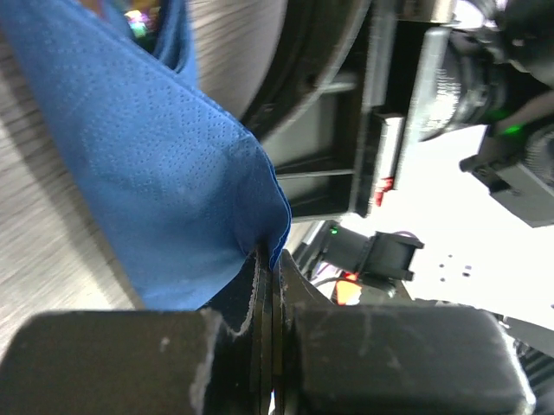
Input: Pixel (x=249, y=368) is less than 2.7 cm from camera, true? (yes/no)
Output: No
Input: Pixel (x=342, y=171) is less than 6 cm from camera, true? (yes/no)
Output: No
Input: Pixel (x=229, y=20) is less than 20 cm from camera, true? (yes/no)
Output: Yes
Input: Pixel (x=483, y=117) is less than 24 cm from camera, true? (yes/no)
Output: Yes
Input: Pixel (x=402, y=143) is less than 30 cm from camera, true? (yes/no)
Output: Yes
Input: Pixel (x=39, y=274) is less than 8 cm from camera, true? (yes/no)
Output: No
